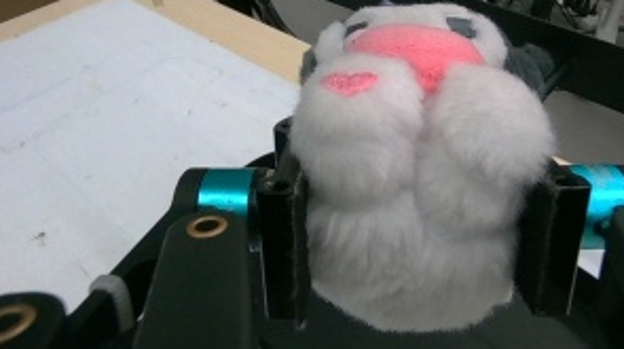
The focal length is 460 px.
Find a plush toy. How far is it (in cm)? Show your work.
Location: (424, 134)
Edge pixels: (303, 168), (544, 168)
Size in pixels = 544 - 303 = 241 px
Physical size ≈ 4.2 cm
Depth = focal length * physical size / size in pixels = 460 * 4.2 / 241 = 8.0 cm
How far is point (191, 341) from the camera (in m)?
0.048
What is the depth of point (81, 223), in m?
0.344
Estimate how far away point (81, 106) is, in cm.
44.5
